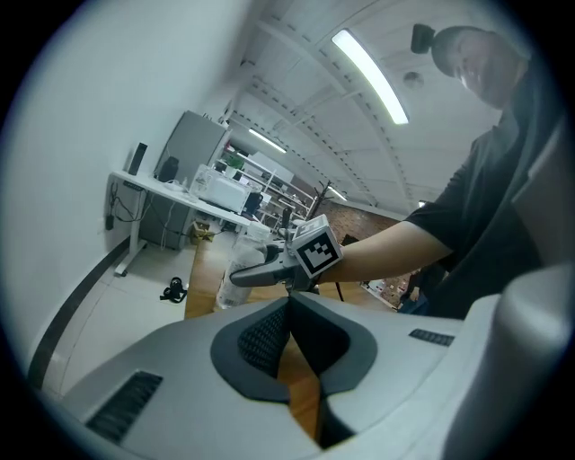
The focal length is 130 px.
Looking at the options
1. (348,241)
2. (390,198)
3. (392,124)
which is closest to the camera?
(392,124)

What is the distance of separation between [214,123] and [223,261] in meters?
1.486

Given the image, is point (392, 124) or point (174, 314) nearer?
point (174, 314)

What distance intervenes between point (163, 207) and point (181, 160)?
0.504 m

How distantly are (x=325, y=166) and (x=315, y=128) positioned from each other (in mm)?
1768

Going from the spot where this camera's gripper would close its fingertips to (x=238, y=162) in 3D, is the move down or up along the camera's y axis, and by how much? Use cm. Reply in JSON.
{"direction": "up", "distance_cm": 63.3}

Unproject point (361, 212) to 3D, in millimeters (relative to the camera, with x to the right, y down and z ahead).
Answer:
(2775, -625, 4780)

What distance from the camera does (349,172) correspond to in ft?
11.739

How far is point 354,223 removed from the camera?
15.973 feet

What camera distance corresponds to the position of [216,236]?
227.8 cm

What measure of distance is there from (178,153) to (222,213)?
2.967ft

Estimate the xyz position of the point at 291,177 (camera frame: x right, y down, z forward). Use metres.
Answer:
(0.110, -1.873, 4.749)

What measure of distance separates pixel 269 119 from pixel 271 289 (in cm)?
381.2

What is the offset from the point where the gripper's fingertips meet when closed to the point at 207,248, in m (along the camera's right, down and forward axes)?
(-0.296, 0.017, 0.333)

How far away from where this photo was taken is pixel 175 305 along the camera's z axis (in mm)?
797

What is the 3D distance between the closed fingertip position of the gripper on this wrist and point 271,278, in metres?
0.108

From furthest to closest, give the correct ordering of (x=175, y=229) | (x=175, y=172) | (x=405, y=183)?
(x=405, y=183)
(x=175, y=229)
(x=175, y=172)

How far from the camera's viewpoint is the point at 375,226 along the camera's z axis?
4282 mm

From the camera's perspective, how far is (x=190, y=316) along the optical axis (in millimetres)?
190

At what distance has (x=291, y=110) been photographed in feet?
7.378

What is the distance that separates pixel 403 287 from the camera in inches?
117.30

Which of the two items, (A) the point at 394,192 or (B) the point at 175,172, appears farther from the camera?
(A) the point at 394,192

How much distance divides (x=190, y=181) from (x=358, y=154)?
3.239 metres

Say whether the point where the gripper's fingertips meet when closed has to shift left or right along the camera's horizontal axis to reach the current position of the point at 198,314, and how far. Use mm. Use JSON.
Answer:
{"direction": "left", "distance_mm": 178}

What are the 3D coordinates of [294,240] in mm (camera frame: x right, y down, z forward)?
(9, 18, 213)

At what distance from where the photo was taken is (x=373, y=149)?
2.254m

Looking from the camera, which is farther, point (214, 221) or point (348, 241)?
point (348, 241)
